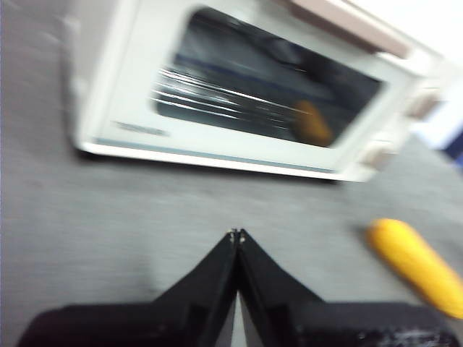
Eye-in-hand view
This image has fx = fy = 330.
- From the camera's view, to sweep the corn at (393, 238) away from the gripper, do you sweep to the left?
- No
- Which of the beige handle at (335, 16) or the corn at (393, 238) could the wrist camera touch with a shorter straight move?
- The beige handle
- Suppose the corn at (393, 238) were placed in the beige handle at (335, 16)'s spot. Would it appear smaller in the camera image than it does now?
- No
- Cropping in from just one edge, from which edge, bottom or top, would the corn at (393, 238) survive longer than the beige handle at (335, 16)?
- Top
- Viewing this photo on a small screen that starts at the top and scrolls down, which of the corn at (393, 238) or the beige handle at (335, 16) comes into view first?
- The beige handle
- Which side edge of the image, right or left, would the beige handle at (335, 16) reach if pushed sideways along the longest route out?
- Left
